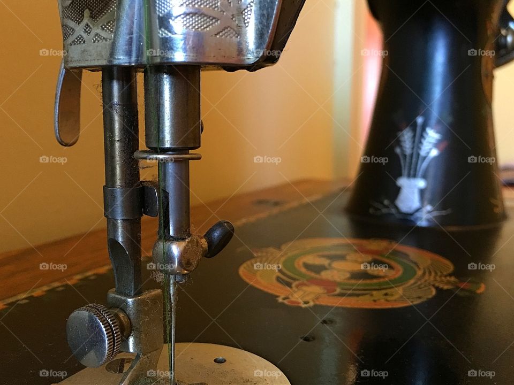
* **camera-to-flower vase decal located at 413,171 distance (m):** 0.394
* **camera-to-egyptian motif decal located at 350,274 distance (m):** 0.305
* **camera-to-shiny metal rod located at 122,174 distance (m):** 0.200
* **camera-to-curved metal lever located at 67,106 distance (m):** 0.210
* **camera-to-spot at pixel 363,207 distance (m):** 0.412
